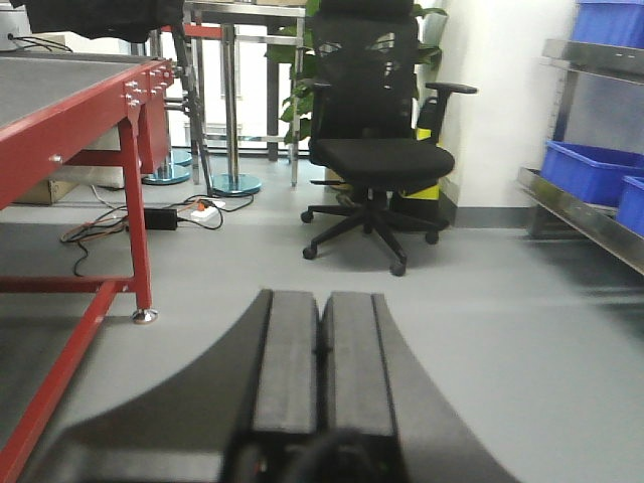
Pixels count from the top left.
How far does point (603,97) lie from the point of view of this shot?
2.21 m.
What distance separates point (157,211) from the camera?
2.22 m.
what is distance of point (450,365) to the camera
1.46 m.
